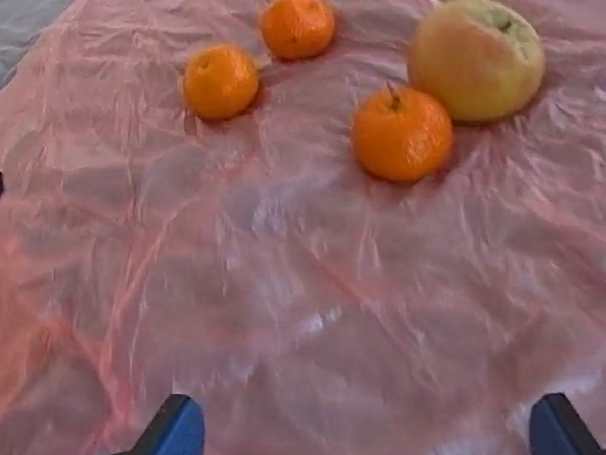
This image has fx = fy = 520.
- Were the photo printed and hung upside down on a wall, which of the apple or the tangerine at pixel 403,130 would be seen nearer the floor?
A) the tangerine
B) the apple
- B
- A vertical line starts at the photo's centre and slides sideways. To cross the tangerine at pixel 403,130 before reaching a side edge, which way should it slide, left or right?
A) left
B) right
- B
